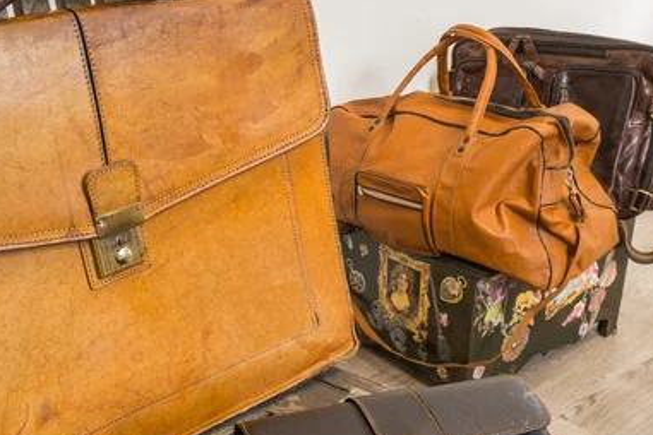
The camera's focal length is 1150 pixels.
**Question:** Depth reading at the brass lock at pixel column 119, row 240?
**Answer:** 81 cm

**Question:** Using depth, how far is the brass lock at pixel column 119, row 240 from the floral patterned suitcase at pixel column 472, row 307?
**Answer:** 57 cm

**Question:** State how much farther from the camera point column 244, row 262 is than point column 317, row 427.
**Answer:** 17 cm

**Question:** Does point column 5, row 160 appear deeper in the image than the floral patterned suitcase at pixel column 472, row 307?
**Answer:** No

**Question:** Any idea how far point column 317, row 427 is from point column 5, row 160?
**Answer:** 26 cm

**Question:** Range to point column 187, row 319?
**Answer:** 87 cm

